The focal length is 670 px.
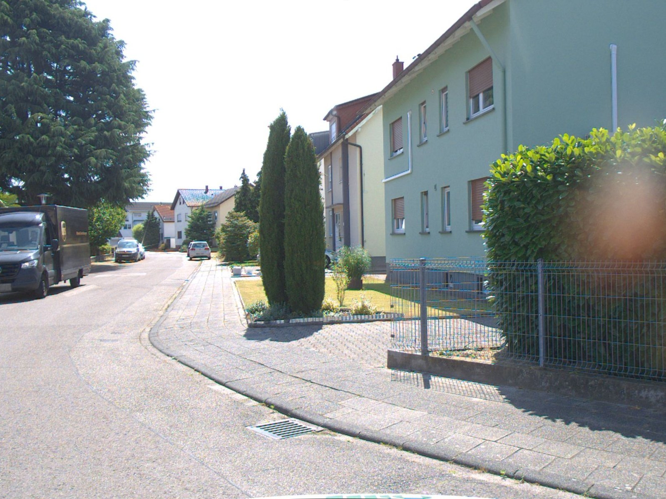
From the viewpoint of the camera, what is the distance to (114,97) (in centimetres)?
4527

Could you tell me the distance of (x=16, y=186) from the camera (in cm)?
4747

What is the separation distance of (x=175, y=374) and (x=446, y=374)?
135 inches

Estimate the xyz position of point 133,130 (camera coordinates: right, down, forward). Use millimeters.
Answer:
(-12433, -7074, 42150)

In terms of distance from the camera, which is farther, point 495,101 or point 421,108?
point 421,108

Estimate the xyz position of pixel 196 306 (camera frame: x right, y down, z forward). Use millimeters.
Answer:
(-3477, 1376, 17180)

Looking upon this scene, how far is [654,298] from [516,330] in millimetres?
1749

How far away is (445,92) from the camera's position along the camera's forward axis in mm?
19635

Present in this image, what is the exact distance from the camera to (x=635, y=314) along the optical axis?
6281 millimetres

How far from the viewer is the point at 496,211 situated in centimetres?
732

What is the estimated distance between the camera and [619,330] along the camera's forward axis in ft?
21.4

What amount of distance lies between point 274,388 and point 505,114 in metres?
9.80

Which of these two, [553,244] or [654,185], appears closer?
[654,185]

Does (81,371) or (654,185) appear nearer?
(654,185)

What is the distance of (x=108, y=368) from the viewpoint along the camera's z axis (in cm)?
911

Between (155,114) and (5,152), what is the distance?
11.0m

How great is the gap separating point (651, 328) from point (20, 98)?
4183 centimetres

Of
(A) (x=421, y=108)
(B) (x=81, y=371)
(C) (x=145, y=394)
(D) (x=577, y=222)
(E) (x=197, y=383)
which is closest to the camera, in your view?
(D) (x=577, y=222)

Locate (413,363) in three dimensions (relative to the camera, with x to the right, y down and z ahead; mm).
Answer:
(945, 1283, 7926)

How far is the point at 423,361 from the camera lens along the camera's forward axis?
307 inches

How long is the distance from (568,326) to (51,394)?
5.57m

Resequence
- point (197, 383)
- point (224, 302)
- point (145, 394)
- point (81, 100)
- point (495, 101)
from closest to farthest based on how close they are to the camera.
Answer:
point (145, 394) → point (197, 383) → point (495, 101) → point (224, 302) → point (81, 100)

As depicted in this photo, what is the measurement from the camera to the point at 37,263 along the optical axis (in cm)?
2009
